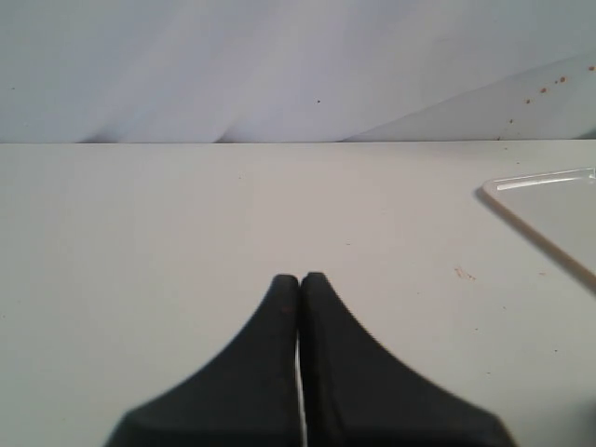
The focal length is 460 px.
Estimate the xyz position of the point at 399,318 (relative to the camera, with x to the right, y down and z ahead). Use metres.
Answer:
(0.085, 0.095, 0.378)

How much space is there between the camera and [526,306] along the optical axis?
0.392 m

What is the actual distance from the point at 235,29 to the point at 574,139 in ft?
1.854

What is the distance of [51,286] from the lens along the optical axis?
0.412 m

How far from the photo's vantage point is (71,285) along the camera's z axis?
41.3 centimetres

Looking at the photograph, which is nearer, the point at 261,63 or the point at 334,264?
the point at 334,264

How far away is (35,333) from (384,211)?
36.1 centimetres

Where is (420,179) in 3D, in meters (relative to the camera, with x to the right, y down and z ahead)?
(0.165, -0.031, 0.609)

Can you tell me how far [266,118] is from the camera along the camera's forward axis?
69.8 centimetres

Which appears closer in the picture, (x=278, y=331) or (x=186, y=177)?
(x=278, y=331)

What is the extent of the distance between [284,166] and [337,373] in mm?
571

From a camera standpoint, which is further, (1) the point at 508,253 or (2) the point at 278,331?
(1) the point at 508,253

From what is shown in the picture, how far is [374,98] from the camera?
2.271 ft

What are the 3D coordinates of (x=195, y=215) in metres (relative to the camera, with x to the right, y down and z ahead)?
(-0.114, 0.015, 0.518)

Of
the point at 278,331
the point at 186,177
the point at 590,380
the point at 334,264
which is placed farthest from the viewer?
the point at 186,177

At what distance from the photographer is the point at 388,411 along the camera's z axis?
0.063 metres

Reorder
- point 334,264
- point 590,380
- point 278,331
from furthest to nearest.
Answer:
point 334,264 > point 590,380 > point 278,331

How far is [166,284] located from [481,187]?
1.328ft

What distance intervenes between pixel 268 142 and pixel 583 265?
449 millimetres

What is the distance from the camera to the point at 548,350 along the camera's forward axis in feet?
1.147

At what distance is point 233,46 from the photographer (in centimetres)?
63.0

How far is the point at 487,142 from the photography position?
0.728 meters

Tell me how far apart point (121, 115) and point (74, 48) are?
105mm
